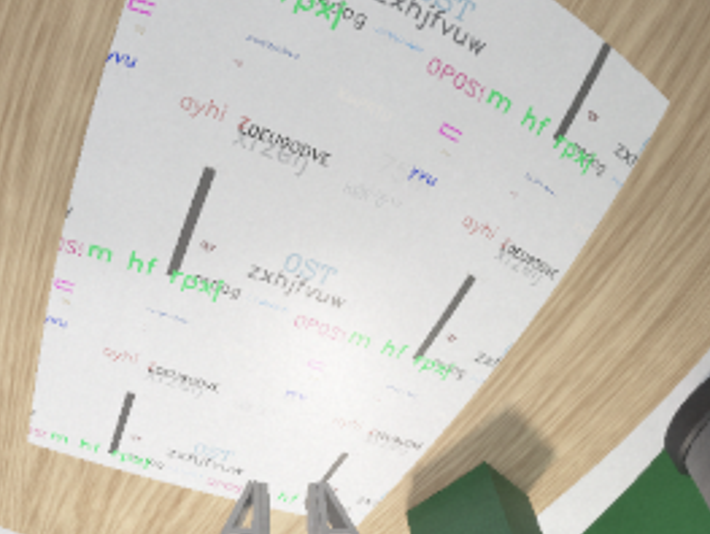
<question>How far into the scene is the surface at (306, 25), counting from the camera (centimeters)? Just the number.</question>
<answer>16.8</answer>
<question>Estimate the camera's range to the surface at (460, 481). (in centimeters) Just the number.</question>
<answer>29.3</answer>
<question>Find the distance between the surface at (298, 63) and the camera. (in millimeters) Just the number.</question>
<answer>173</answer>
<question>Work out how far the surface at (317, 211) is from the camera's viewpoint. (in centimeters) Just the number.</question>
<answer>20.1</answer>
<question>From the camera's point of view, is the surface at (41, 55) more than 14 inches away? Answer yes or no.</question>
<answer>no</answer>
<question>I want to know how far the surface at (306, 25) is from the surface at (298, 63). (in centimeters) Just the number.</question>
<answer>1.4</answer>
